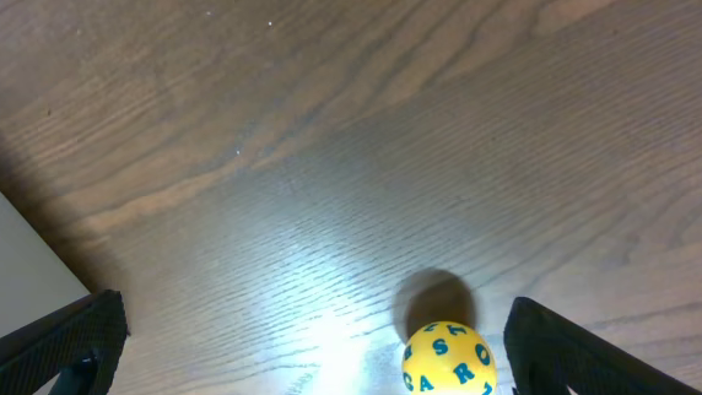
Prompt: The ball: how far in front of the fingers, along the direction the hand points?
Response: approx. 117 millimeters

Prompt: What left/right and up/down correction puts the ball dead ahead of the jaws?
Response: right 94 millimeters, down 157 millimeters

